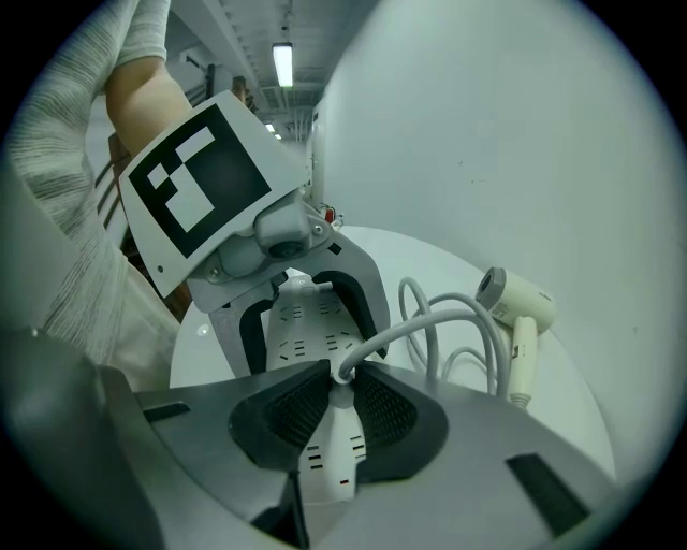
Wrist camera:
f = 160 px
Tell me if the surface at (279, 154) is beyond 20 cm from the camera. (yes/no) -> No.
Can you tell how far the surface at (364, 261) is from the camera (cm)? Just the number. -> 12.7
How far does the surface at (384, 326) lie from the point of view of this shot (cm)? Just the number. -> 13.7
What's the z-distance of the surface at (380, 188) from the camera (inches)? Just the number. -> 31.8
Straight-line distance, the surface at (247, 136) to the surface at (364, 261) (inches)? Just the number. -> 4.4
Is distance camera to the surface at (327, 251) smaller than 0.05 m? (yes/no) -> No.
